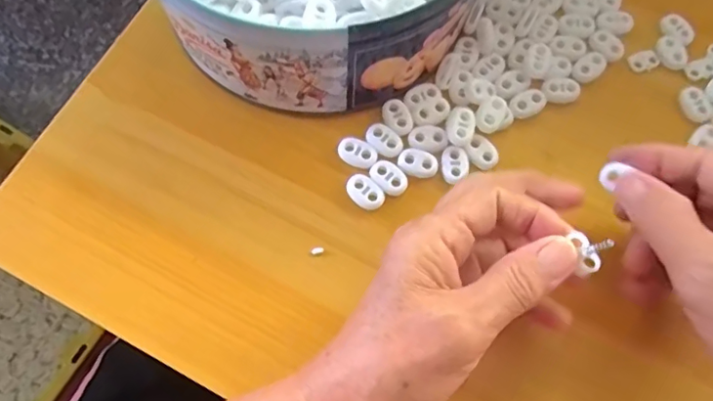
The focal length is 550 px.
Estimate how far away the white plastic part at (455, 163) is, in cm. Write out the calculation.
Edge pixels: (452, 145), (452, 184)
Actual size: about 2.2 cm
Size in the image = 184 - 145 = 39 px
Distance from the camera = focal length * actual size / size in the image = 550 * 2.2 / 39 = 31.0 cm
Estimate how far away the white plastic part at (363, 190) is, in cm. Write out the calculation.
Edge pixels: (349, 177), (380, 206)
Actual size: about 2.4 cm
Size in the image = sqrt((380 - 349)^2 + (206 - 177)^2) = 42 px
Distance from the camera = focal length * actual size / size in the image = 550 * 2.4 / 42 = 31.4 cm
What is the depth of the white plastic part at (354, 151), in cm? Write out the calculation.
Edge pixels: (338, 143), (375, 162)
Actual size: about 2.4 cm
Size in the image = sqrt((375 - 338)^2 + (162 - 143)^2) = 42 px
Distance from the camera = focal length * actual size / size in the image = 550 * 2.4 / 42 = 31.4 cm
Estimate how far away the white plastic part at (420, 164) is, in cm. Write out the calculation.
Edge pixels: (397, 158), (438, 169)
Actual size: about 2.3 cm
Size in the image = sqrt((438 - 397)^2 + (169 - 158)^2) = 42 px
Distance from the camera = focal length * actual size / size in the image = 550 * 2.3 / 42 = 30.1 cm
